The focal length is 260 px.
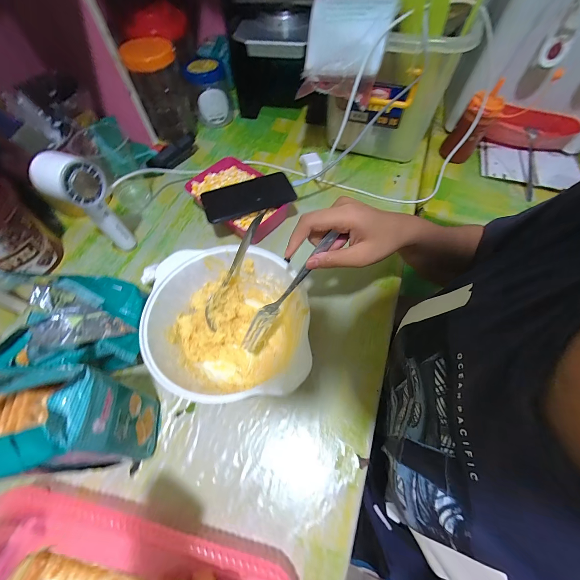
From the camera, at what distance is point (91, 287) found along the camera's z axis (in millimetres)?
335

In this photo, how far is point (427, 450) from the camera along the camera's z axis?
0.709 ft

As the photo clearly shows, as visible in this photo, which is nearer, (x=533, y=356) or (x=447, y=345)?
(x=533, y=356)

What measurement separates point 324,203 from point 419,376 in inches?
14.33

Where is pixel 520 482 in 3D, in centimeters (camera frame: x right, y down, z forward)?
(13.6, 11.4, 15.1)

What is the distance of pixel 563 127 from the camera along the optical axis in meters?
0.568

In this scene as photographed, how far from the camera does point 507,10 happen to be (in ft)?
1.570

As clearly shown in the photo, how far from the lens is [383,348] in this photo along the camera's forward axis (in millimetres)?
358

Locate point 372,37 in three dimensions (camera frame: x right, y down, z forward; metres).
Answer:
(0.123, -0.378, 0.384)

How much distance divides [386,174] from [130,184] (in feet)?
1.697

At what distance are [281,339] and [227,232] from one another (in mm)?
225

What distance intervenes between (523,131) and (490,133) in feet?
0.291

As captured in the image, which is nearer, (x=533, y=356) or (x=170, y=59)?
(x=533, y=356)

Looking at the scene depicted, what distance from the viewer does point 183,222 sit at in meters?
0.491

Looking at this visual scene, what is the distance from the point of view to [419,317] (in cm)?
27.7

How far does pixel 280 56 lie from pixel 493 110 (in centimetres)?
42.1

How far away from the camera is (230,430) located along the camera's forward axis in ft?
1.045

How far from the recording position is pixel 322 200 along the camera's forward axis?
50.9 cm

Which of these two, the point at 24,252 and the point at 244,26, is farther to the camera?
the point at 244,26

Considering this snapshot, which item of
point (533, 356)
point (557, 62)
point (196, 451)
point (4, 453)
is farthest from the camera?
point (557, 62)

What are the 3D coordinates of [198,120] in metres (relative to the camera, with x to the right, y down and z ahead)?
(-0.216, -0.401, 0.607)

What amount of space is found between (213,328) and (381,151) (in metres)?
0.512

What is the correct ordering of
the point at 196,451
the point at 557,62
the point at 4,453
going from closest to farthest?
the point at 4,453 < the point at 196,451 < the point at 557,62
